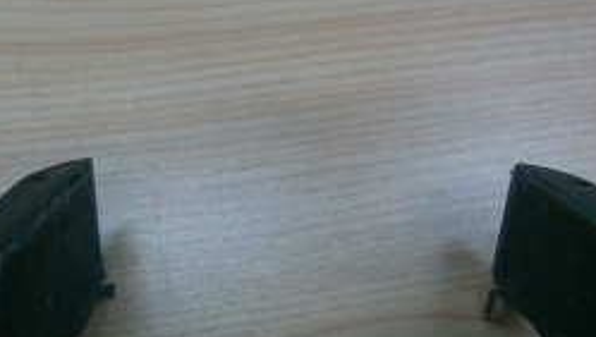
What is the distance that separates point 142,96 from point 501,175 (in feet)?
0.295

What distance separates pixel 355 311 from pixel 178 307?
38 mm

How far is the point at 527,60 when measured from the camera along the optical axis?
0.466ft

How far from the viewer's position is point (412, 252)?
11.9 centimetres

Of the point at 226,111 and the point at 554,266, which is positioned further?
the point at 226,111

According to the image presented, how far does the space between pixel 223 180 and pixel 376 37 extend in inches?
2.21

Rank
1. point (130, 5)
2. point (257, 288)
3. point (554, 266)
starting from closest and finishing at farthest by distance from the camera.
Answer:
point (554, 266)
point (257, 288)
point (130, 5)

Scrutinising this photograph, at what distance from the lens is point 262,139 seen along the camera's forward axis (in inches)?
4.98

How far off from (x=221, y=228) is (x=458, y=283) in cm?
5.4

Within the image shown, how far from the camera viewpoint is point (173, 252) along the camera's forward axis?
0.113 metres

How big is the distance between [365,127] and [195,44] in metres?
0.050

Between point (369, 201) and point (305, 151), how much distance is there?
0.019 metres

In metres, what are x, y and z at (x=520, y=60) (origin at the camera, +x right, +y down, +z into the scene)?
(0.058, -0.028, 0.142)

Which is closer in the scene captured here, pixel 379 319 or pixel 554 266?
pixel 554 266

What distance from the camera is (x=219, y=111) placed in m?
0.129

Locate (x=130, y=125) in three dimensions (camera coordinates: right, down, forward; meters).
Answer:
(-0.041, -0.011, 0.125)

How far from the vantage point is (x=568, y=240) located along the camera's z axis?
8.2 cm

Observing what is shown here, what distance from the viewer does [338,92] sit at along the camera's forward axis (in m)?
0.132

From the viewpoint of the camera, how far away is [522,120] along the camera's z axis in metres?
0.134

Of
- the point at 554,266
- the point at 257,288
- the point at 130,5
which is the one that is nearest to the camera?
the point at 554,266

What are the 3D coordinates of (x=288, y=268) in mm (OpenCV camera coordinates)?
(-2, 22, 114)

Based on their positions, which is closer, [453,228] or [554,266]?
[554,266]

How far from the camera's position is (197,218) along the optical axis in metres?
0.117
